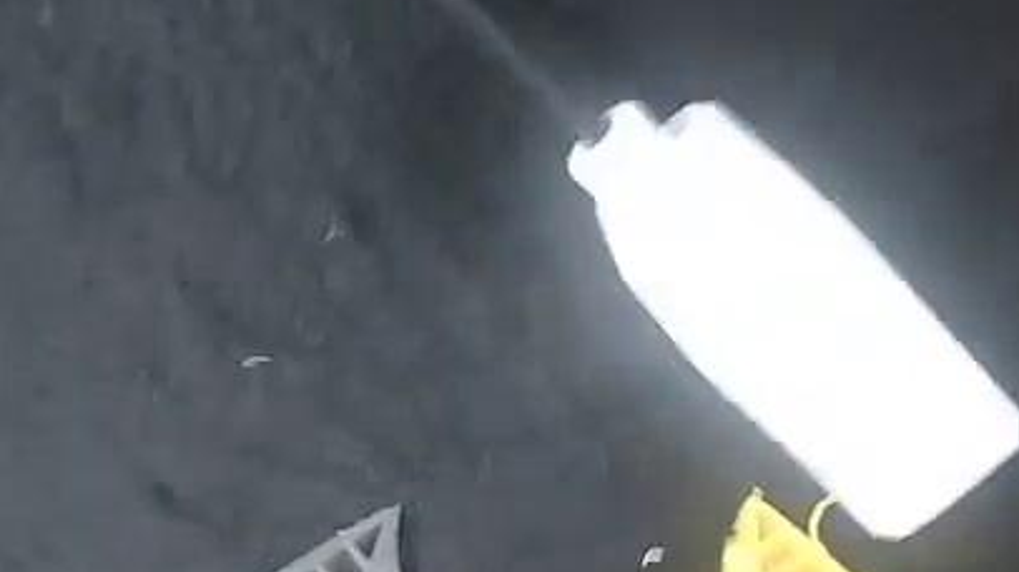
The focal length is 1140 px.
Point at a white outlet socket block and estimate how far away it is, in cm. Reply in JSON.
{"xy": [794, 314], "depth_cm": 15.0}
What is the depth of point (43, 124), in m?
0.140
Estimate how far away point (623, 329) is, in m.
0.155
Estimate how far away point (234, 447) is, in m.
0.161
